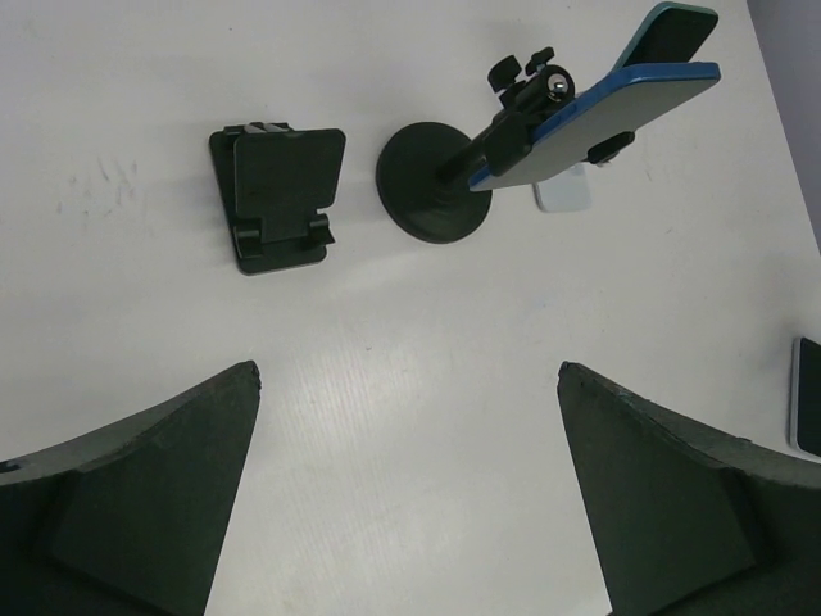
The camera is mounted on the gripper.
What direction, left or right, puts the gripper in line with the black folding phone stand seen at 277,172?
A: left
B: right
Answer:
A: left
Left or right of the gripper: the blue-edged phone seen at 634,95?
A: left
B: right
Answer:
B: right
